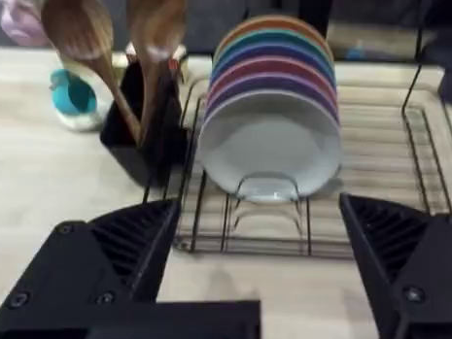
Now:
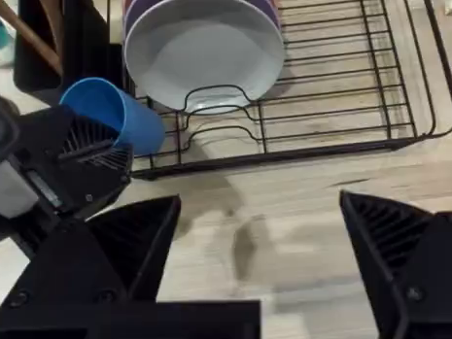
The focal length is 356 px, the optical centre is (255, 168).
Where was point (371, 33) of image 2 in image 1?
[418, 158]
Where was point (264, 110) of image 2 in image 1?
[312, 207]
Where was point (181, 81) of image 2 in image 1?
[241, 164]
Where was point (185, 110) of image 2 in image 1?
[237, 193]
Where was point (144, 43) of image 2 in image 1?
[220, 125]
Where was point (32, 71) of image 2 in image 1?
[116, 132]
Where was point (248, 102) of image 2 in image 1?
[298, 197]
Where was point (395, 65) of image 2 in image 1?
[441, 188]
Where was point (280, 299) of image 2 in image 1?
out of view
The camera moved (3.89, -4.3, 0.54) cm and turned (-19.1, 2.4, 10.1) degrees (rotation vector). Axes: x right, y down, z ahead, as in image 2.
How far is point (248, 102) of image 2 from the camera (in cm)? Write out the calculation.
In image 1: (298, 197)
Lens distortion: small
With the camera's turn undone = (298, 197) rotated by (19.1, -2.4, -10.1) degrees = (278, 70)
Shift in y = 70 - 102 = -32 px
Pixels from centre = 70 - 168 = -98 px
Depth = (focal length * move down - pixels from centre * move ahead) / shift = (356 * (-4.3) - (-98) * 0.54) / (-32) = (-1530.8 - (-52.92)) / (-32) = -1477.88 / (-32) = 46.2 cm
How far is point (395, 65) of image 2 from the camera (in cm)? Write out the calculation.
In image 1: (441, 188)
Lens distortion: small
With the camera's turn undone = (441, 188) rotated by (19.1, -2.4, -10.1) degrees = (422, 35)
Shift in y = 35 - 65 = -30 px
Pixels from centre = 35 - 168 = -133 px
Depth = (focal length * move down - pixels from centre * move ahead) / shift = (356 * (-4.3) - (-133) * 0.54) / (-30) = (-1530.8 - (-71.82)) / (-30) = -1458.98 / (-30) = 48.6 cm
